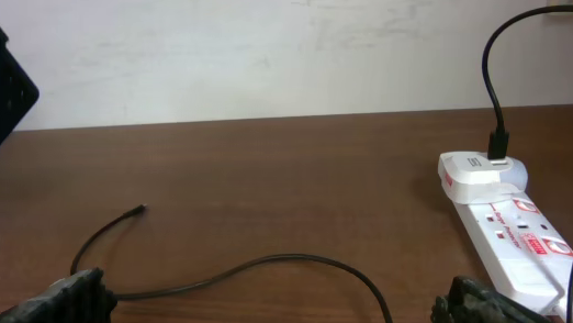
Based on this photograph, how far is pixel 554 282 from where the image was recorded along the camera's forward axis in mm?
257

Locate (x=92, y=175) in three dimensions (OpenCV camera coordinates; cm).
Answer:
(-27.7, 2.0, 50.2)

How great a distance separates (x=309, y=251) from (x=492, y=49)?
45.1 centimetres

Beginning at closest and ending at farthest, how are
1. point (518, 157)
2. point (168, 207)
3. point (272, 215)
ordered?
point (272, 215) → point (168, 207) → point (518, 157)

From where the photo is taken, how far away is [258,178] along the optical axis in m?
0.46

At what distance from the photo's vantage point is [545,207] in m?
0.37

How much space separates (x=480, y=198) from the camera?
1.102ft

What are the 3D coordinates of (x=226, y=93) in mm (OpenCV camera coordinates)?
(-104, -117, 616)

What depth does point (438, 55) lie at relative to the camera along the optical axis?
22.25 inches

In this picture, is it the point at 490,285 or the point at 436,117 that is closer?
the point at 490,285

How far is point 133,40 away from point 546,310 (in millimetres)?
623

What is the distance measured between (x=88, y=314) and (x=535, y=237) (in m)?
0.33

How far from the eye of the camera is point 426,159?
0.47 metres

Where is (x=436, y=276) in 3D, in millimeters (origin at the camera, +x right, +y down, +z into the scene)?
(127, 97, 304)

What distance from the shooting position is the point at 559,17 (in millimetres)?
530

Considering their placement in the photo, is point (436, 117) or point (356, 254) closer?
point (356, 254)

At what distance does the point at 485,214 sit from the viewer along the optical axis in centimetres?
32.7

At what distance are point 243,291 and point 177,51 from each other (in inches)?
16.92

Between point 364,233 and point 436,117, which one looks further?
point 436,117

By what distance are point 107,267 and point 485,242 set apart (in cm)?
34.6

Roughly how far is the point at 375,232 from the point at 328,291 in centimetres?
8.7

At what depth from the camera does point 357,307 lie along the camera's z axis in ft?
0.93

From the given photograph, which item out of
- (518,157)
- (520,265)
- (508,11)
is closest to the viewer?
(520,265)
